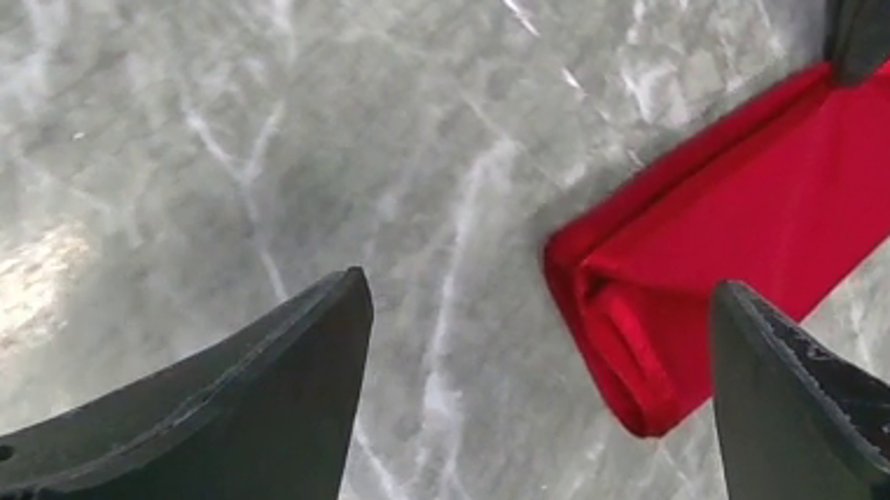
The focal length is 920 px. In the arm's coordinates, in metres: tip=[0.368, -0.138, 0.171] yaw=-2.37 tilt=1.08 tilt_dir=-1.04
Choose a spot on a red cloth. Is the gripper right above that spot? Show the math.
Red cloth: at (779, 197)
Where the gripper would land: (347, 310)
Offset right in the image ≈ 0.158 m
Offset up in the image ≈ 0.046 m
Image right, in the arm's axes = (cos(yaw), sin(yaw)) = (cos(-2.37), sin(-2.37)) = (-0.717, -0.697)
Image up, in the arm's axes = (-sin(yaw), cos(yaw)) = (0.697, -0.717)
Move = offset right * image right + offset up * image up = 0.158 * (-0.717, -0.697) + 0.046 * (0.697, -0.717) = (-0.081, -0.143) m
Goal = tip + move = (0.368, -0.138) + (-0.081, -0.143) = (0.287, -0.281) m
Length of the move = sqrt((-0.081)^2 + (-0.143)^2) = 0.164 m
Lined up (within 0.02 m)? 0.164 >= 0.02, so no
